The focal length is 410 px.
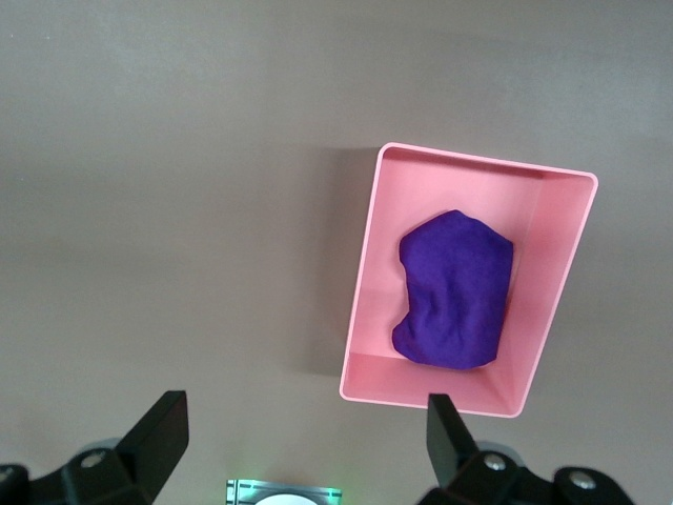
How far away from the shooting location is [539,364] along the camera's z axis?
62.3 centimetres

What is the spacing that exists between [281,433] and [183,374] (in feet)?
0.604

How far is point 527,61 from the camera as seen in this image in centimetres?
49.2

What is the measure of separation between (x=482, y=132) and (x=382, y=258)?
209 millimetres

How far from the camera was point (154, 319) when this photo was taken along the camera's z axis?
1.941 ft

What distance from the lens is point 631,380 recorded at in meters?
0.631

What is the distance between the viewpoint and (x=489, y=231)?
549mm

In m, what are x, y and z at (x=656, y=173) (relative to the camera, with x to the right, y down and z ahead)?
(0.420, -0.107, 0.533)

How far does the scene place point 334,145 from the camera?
52.0cm

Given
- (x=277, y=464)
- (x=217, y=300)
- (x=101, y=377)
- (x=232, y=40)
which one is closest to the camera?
(x=232, y=40)

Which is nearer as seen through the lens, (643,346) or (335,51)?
(335,51)

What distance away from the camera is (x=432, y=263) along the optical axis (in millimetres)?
548

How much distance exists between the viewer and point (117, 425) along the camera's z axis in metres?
0.649

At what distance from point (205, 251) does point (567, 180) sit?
1.550 ft

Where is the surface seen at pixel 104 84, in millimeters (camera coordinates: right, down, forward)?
(-288, -208, 494)

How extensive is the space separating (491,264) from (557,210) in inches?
4.19
